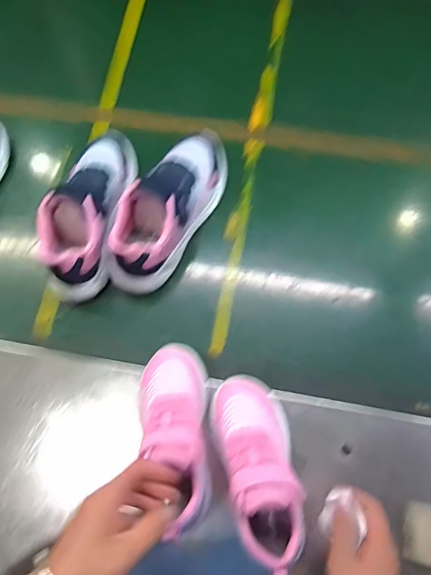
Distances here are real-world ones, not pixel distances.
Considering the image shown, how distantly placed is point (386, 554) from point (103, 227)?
0.464 metres

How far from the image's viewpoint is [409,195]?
0.703 meters

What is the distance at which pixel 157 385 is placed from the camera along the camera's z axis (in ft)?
1.640

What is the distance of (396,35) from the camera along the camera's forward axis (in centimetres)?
65.4

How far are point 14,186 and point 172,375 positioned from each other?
0.406 metres

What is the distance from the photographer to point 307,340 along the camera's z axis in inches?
24.80

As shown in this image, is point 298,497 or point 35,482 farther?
point 35,482

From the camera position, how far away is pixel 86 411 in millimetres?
550

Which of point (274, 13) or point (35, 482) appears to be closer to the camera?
point (35, 482)

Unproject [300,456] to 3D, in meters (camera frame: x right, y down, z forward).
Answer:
(0.101, 0.201, 0.522)

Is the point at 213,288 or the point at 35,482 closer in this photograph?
the point at 35,482

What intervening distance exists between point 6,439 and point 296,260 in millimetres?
515

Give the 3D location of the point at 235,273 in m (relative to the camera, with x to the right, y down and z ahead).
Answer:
(0.027, -0.020, 0.612)

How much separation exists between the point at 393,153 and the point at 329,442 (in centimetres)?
45.6

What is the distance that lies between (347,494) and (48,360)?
385 mm

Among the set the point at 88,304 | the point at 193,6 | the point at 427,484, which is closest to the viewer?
the point at 427,484

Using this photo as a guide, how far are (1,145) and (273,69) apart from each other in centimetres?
43.7

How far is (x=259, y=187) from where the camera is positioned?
0.739 m

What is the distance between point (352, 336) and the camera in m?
0.652

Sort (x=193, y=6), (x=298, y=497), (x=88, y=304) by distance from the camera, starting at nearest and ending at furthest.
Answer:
(x=298, y=497) → (x=88, y=304) → (x=193, y=6)

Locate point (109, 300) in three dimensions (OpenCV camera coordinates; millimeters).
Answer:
(-147, 18, 611)

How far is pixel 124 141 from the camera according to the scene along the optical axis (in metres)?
0.639

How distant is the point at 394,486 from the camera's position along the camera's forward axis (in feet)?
1.652
